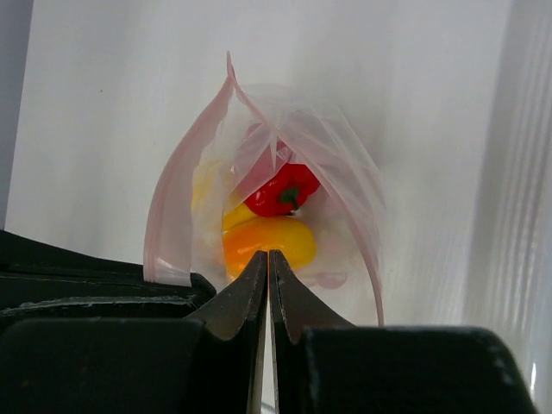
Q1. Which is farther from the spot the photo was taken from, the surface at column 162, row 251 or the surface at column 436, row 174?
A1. surface at column 436, row 174

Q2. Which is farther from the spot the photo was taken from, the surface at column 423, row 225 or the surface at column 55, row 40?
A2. surface at column 55, row 40

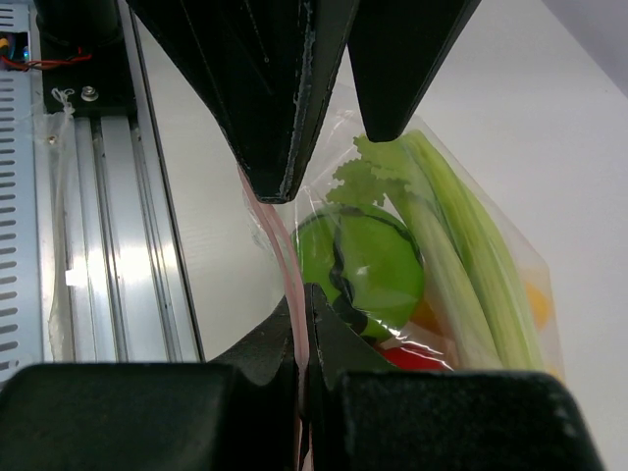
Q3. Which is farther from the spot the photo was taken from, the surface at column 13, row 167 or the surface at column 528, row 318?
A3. surface at column 13, row 167

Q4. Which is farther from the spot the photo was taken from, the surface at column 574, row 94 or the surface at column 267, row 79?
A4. surface at column 574, row 94

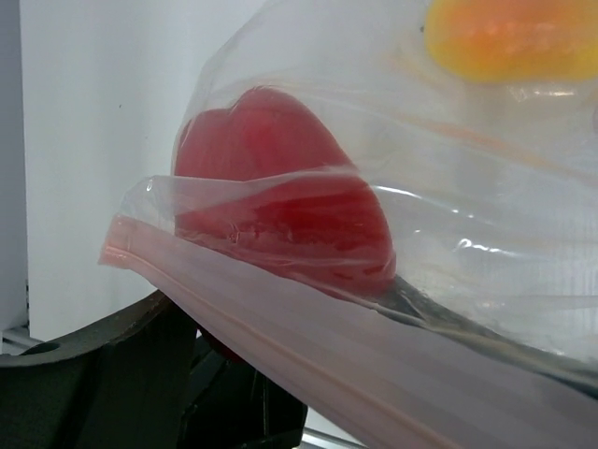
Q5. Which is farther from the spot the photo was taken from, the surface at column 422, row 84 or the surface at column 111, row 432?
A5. surface at column 422, row 84

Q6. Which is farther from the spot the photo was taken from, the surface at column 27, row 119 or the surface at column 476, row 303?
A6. surface at column 27, row 119

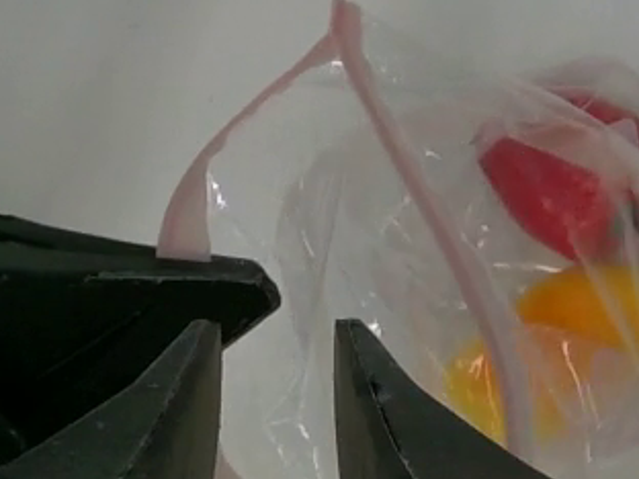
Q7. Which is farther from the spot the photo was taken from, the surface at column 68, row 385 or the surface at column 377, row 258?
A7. surface at column 377, row 258

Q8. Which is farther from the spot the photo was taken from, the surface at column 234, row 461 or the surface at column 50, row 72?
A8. surface at column 50, row 72

